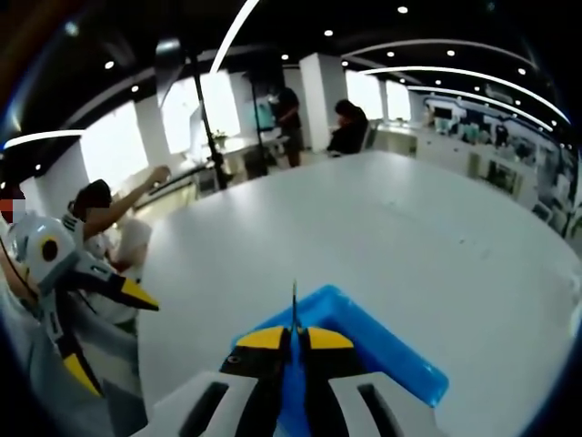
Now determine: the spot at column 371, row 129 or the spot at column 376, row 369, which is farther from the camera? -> spot at column 371, row 129
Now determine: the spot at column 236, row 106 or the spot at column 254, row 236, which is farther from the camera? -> spot at column 236, row 106
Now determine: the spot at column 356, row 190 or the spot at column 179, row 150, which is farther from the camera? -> spot at column 179, row 150
